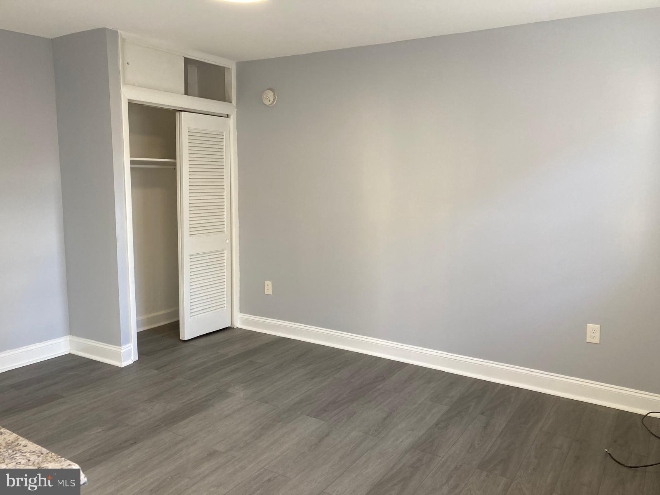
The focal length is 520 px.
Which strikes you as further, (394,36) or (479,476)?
(394,36)

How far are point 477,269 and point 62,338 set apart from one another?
3.21m

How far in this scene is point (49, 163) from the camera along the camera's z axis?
3.91 m

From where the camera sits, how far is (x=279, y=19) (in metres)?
3.24

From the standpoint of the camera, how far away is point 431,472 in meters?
2.54

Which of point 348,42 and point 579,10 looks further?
point 348,42

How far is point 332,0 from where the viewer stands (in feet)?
9.44

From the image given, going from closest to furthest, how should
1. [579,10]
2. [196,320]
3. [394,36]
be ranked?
[579,10]
[394,36]
[196,320]

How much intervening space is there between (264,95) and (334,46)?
2.61ft

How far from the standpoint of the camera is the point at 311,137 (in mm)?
4254

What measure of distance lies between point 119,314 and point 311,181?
1.80m

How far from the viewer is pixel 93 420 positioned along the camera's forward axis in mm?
3008

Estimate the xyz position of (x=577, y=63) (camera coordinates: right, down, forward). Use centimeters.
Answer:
(151, -112, 317)

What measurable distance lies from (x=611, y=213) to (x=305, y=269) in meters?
2.33

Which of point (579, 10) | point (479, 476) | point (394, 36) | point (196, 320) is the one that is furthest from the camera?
point (196, 320)

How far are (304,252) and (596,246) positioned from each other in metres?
2.22

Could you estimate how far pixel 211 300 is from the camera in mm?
4578

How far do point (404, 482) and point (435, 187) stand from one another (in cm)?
204

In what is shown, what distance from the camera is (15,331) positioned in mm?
3791

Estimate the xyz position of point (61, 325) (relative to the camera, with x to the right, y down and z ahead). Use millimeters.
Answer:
(-2100, 608, 4062)

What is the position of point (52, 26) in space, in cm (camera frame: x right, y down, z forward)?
(-187, -149, 349)

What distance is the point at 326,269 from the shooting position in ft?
14.1
